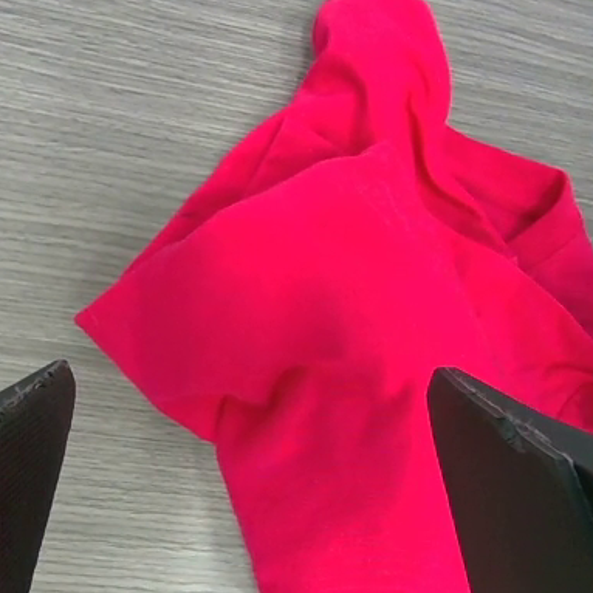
### Distance, please: fingertips to the red cloth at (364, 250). Answer in centimetres.
8.5 cm

